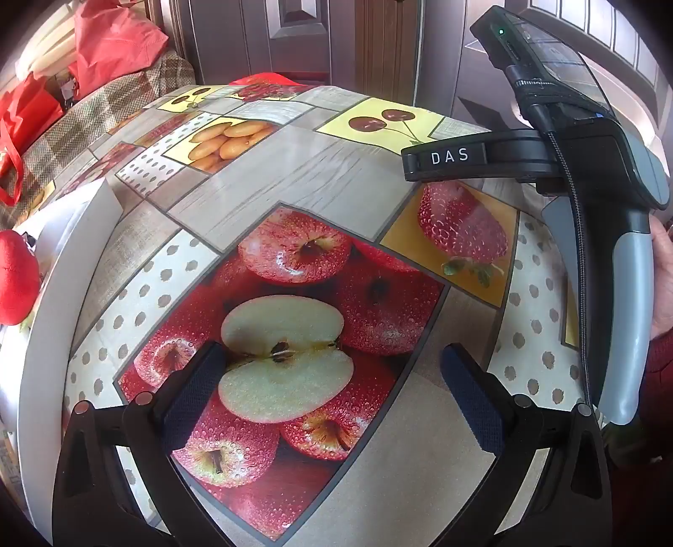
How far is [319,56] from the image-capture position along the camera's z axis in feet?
1.610

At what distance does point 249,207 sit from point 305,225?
4.7 centimetres

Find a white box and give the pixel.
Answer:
(80, 236)

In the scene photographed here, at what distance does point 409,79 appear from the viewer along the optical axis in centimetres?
33.1

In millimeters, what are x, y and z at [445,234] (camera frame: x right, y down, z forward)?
(71, -26, 152)

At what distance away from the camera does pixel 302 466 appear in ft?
0.281

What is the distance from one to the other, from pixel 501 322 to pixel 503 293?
0.020m

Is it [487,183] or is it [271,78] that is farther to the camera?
[271,78]

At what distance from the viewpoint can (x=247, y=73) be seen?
2.057ft

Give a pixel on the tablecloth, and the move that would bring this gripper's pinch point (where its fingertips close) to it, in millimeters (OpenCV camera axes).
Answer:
(261, 177), offset (-57, -113, 61)

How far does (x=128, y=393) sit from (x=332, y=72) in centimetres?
72.1

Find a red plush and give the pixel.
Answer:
(17, 278)

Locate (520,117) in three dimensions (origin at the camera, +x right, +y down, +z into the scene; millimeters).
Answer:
(364, -307, 331)

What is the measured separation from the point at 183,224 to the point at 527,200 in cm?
28.2

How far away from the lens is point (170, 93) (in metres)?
0.407

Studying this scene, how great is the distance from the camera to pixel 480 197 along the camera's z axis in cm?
17.4

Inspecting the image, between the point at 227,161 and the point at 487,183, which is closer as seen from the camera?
the point at 487,183

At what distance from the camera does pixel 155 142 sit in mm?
262

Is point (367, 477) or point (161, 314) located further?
point (161, 314)

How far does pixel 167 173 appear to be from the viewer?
0.213 m
